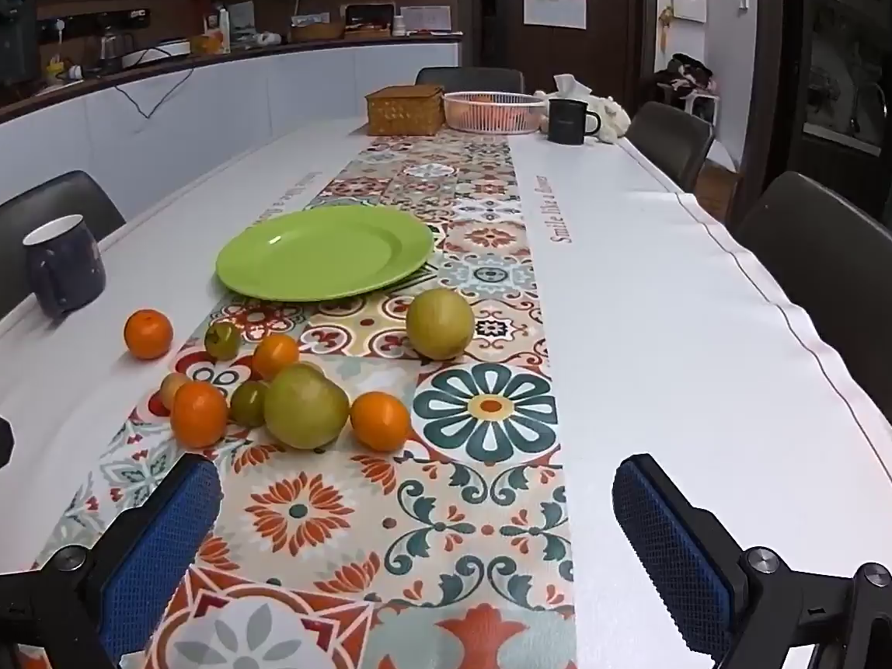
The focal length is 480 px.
### First claim: the dark blue mug near (x=64, y=263) is closer to the camera than the large green fruit near (x=305, y=407). Second claim: the large green fruit near (x=305, y=407) is closer to the camera than the dark blue mug near (x=64, y=263). Which should be accepted, the second claim or the first claim?
The second claim.

### After rotating the image a quarter turn to the left, would the dark blue mug near (x=64, y=263) sit above or below the large green fruit near (x=305, y=407)?
Below.

### Is `depth(the dark blue mug near (x=64, y=263)) - depth(the large green fruit near (x=305, y=407))` positive or negative?
Positive.

### If the image were flipped so that up becomes down, which side of the lone orange near (x=148, y=333) would the large green fruit near (x=305, y=407) be on, right or left?
Right.

